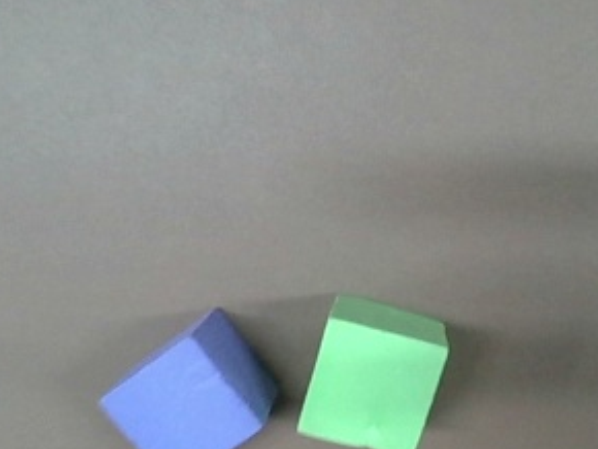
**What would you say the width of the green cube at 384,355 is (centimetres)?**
about 6.0 cm

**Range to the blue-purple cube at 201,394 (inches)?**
about 15.4 in

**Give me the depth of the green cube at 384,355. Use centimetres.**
about 38.2 cm

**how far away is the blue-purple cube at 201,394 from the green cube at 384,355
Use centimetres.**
about 9.2 cm

